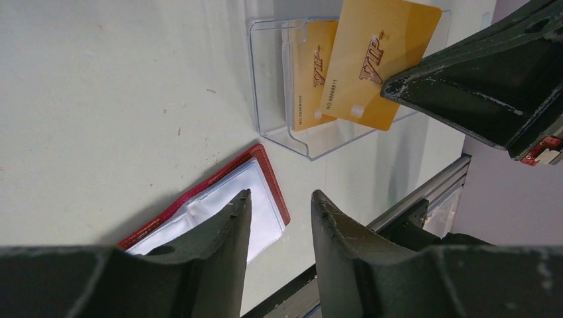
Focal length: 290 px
what's the camera-frame offset from the red cover @ (255, 152) to the card @ (311, 38) (left/right, up/down, forward/back)? (Unit: cm) Positive means right and down and forward.
Answer:
(4.7, -8.9, -2.4)
If the robot picked up the card, which way would it have to carry it in the image to reach the wallet, down or up?
Answer:
down
So in this frame, is the wallet off to the right or the left of the gripper?
Answer:
left
